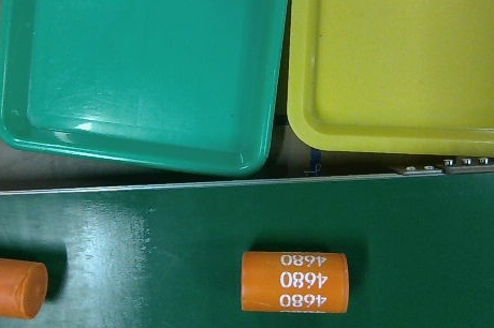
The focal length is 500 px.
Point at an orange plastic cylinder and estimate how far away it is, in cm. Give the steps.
Pixel: (280, 282)
Edge pixels: (242, 281), (348, 283)
Apparent size = sqrt((348 - 242)**2 + (283 - 281)**2) = 106 px
Actual size ~ 8.2 cm
Depth = focal length * actual size / apparent size = 500 * 8.2 / 106 = 38.7 cm
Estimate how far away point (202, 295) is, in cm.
41.3
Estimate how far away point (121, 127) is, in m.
0.469
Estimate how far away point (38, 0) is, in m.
0.459
